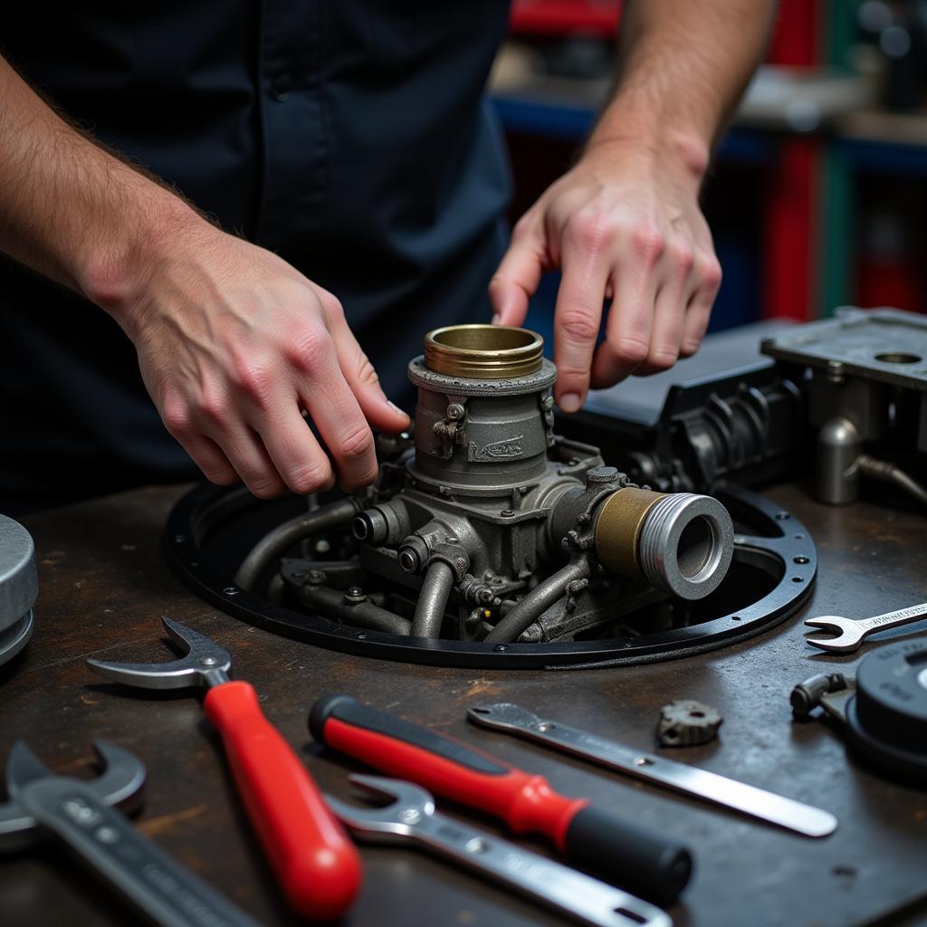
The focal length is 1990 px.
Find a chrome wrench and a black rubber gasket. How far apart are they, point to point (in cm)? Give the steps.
Chrome wrench: at (656, 769), depth ≈ 83.8 cm
Black rubber gasket: at (322, 632), depth ≈ 96.9 cm
Gap across the image ≈ 15.7 cm
Depth gap = 96.9 - 83.8 = 13.1 cm
Total distance = √(gap across the image² + depth gap²) = √(15.7² + 13.1²) = 20.4 cm
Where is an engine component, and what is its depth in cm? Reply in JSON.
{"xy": [497, 539], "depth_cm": 104.2}
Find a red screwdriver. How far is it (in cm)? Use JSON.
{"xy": [506, 796], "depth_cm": 79.4}
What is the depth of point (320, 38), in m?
1.266
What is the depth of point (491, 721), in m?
0.878
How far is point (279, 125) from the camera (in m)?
1.269
